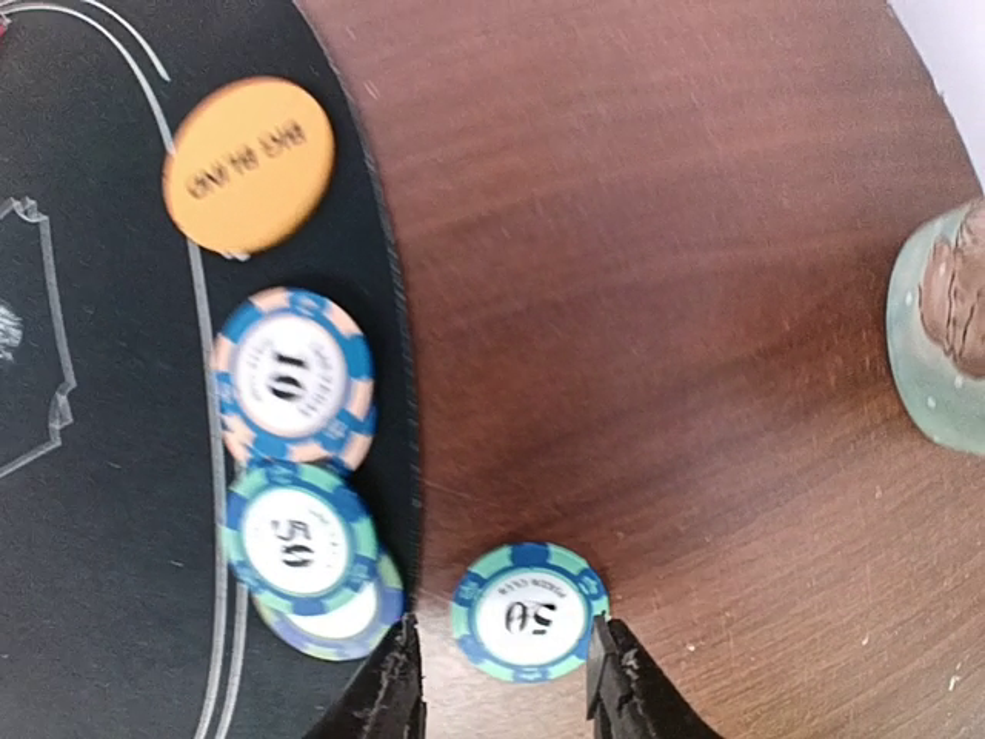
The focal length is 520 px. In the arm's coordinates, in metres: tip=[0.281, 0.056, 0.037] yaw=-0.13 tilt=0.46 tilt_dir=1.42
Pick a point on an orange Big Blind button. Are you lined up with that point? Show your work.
Orange Big Blind button: at (248, 170)
Going straight down, the gripper lands at: (507, 596)
Error right in the picture: about -0.064 m
Error up in the picture: about 0.108 m
Picture right, in the arm's axes = (cos(yaw), sin(yaw)) = (cos(-0.13), sin(-0.13)) = (0.992, -0.130)
Picture up, in the arm's axes = (-sin(yaw), cos(yaw)) = (0.130, 0.992)
Move = error right * picture right + error up * picture up = -0.064 * (0.992, -0.130) + 0.108 * (0.130, 0.992) = (-0.049, 0.115) m
New position = tip + move = (0.281, 0.056) + (-0.049, 0.115) = (0.232, 0.171) m
Length of the move = sqrt((-0.049)^2 + 0.115^2) = 0.125 m
Lined up (within 0.02 m)? 0.125 >= 0.02, so no
